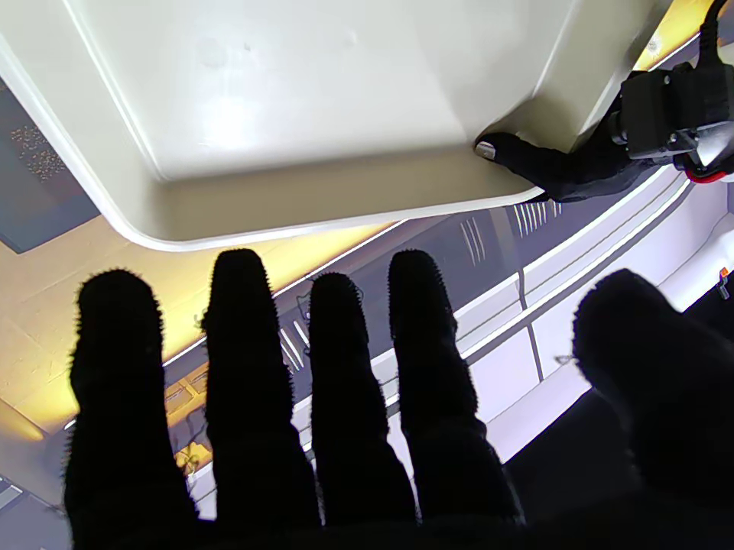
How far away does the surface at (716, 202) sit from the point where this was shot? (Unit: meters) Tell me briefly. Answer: It's roughly 1.071m from the lens.
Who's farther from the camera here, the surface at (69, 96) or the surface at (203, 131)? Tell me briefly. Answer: It's the surface at (203, 131).
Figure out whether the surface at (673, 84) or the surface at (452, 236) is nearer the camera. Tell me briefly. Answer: Closer: the surface at (673, 84)
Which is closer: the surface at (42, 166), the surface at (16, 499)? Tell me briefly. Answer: Going with the surface at (42, 166).
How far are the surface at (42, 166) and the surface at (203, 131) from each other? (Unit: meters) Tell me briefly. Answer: Estimated: 0.266m.
